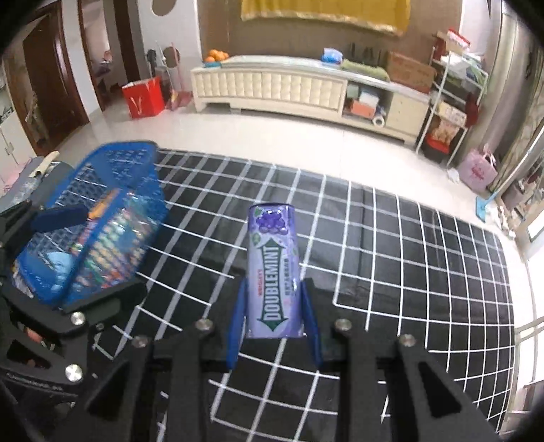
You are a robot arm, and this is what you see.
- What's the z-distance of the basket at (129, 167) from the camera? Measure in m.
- 0.304 metres or so.
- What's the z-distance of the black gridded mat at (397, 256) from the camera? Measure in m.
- 0.302 metres or so.
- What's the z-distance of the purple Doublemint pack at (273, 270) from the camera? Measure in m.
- 0.117 metres or so.
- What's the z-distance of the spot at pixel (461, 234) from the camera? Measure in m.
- 0.325 metres or so.
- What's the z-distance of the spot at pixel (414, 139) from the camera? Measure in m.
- 1.242 metres or so.
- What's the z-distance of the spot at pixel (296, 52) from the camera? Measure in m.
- 1.296 metres or so.
